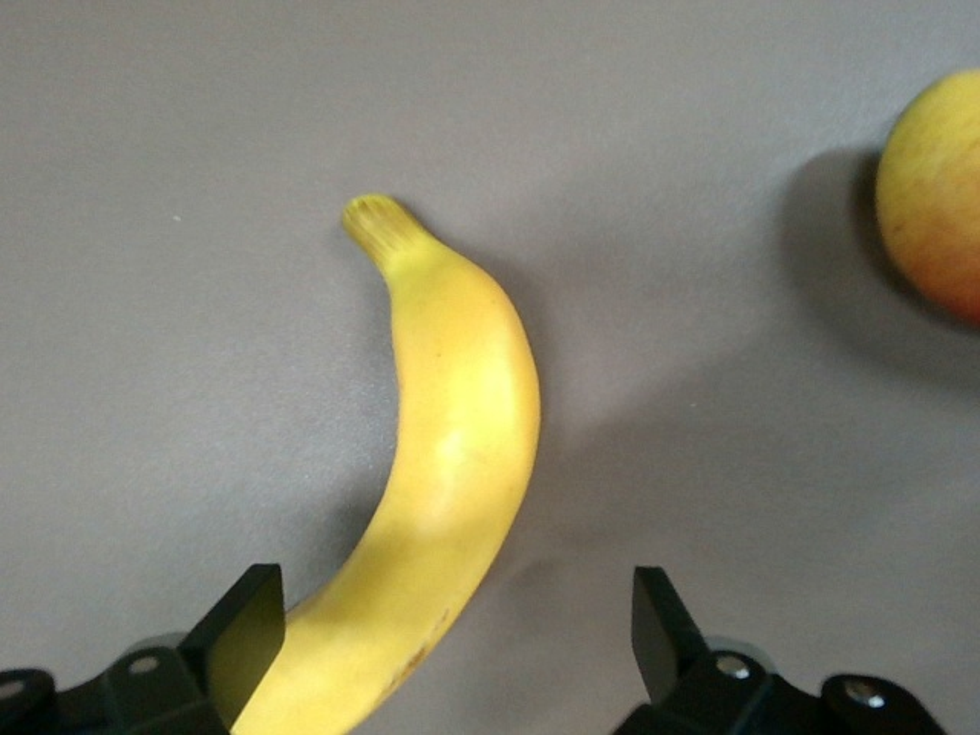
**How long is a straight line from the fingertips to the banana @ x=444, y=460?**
1.7 in

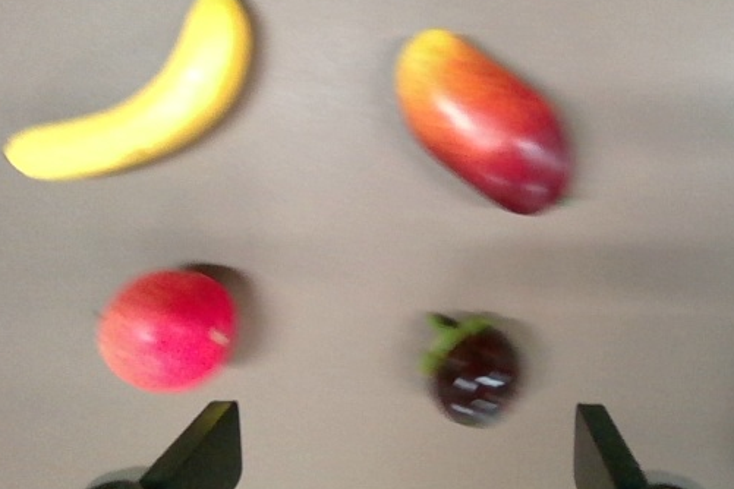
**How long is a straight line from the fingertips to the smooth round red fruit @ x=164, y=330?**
8.9 in

